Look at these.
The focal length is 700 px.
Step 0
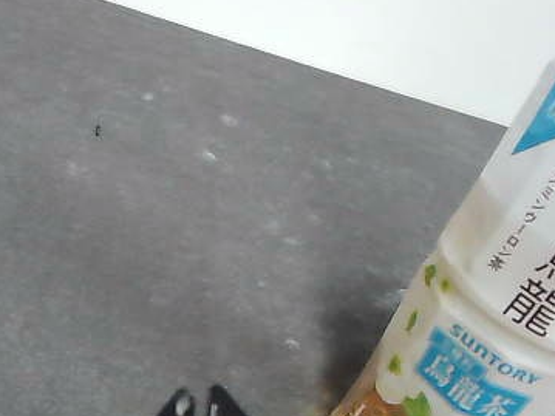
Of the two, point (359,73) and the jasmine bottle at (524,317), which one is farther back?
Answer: point (359,73)
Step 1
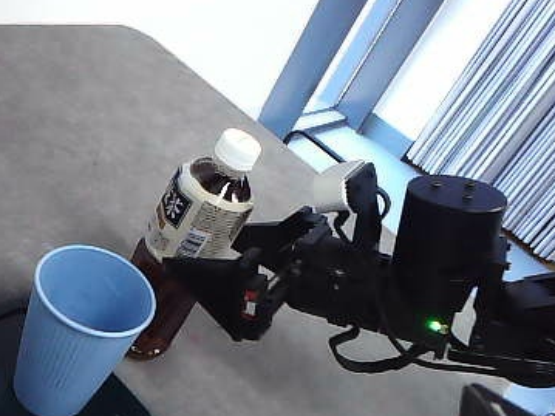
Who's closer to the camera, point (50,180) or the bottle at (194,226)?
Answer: the bottle at (194,226)
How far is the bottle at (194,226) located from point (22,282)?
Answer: 0.183 meters
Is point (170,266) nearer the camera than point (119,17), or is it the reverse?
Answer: point (170,266)
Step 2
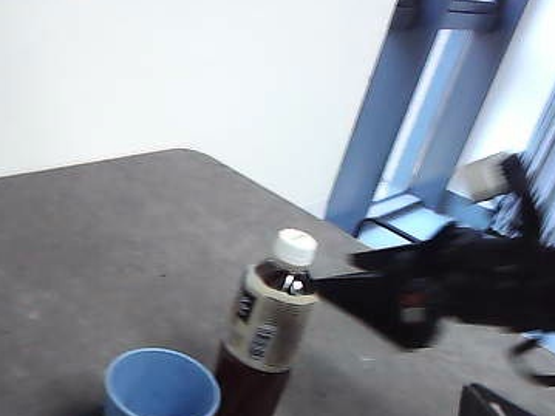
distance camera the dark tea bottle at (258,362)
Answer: 0.577 meters
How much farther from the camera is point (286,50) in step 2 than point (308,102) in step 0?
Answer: 0.742 meters
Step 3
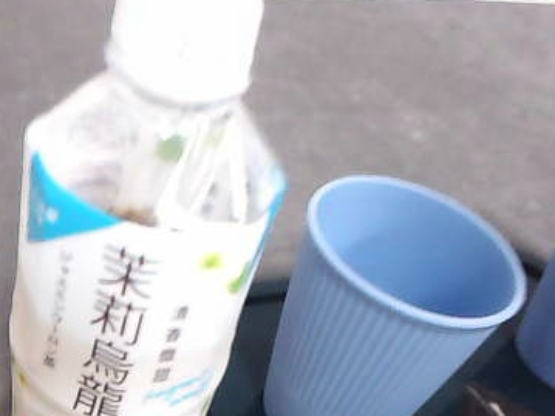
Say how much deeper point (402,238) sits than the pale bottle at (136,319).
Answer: 0.155 meters
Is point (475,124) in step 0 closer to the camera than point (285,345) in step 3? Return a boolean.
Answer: false
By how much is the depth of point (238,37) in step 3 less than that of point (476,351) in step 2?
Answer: 0.783 meters
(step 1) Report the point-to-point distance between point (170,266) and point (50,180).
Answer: 0.263 meters
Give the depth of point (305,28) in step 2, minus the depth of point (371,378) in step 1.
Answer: 0.674 meters
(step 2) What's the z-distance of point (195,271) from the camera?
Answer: 0.891 meters
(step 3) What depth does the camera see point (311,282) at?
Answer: 0.265 meters
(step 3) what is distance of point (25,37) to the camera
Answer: 0.559 meters
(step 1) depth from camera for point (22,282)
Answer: 0.589 meters
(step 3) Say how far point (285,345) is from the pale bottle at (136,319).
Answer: 0.140 meters
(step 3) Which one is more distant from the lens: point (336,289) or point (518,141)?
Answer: point (518,141)
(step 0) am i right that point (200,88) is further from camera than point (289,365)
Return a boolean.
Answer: true
